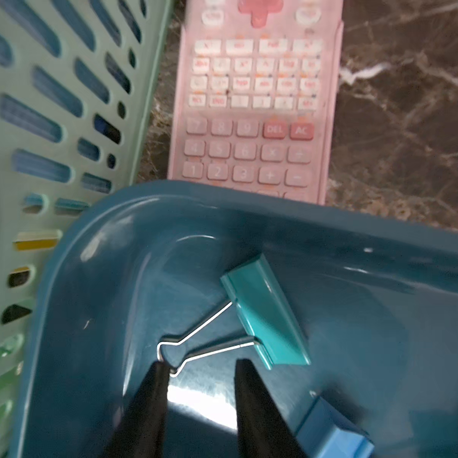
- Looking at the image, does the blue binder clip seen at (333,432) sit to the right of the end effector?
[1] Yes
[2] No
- 1
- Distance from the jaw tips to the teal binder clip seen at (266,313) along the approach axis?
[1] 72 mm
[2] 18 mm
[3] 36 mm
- 3
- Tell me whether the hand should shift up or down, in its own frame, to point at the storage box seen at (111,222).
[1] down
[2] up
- 2
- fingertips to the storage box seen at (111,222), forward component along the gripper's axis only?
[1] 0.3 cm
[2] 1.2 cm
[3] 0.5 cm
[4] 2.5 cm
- 4
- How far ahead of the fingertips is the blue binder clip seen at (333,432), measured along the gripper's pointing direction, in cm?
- 0.8 cm
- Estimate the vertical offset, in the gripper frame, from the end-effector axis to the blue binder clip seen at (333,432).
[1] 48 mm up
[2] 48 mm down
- 2
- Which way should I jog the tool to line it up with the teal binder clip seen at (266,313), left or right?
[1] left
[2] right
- 2
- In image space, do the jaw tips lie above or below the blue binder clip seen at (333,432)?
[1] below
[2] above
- 2
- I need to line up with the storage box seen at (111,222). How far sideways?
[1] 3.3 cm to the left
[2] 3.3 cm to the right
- 1
